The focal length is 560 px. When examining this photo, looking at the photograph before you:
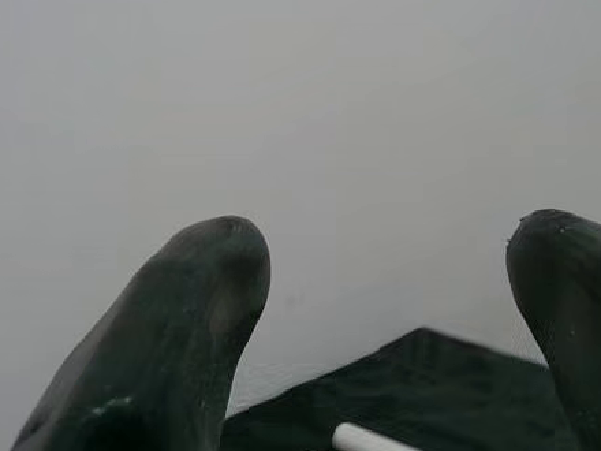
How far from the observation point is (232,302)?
0.276 ft

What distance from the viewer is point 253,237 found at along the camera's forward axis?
0.096 m

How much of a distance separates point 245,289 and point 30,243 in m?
0.376

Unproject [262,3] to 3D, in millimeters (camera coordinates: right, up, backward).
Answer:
(-34, 201, -502)

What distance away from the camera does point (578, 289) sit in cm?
7.4

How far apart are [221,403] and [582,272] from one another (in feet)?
0.176

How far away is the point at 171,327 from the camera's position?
6.5cm

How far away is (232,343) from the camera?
8.5 centimetres

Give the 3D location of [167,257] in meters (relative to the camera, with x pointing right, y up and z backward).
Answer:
(-0.018, -0.004, -0.078)

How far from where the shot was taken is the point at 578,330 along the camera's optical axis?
7.4cm

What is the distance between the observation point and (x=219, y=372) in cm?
7.7

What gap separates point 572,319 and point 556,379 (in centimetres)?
1.4

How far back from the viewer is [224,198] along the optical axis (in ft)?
1.709

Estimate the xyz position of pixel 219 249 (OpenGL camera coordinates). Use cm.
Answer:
(-1.2, -0.4, -8.3)

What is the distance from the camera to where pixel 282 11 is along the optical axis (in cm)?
51.6

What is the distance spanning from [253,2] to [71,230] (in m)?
0.249
